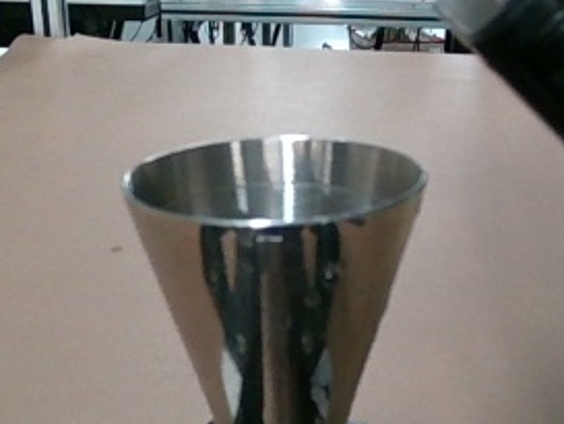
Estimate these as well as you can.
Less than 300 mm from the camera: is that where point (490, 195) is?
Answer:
no
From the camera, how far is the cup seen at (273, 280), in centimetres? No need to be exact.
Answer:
Roughly 10 cm from the viewpoint.
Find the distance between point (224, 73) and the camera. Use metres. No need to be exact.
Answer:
1.02 m.
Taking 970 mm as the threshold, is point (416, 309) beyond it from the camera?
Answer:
no
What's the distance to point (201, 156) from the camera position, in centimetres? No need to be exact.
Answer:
Estimated at 13 cm.
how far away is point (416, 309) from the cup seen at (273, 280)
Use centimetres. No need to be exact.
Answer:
38 cm
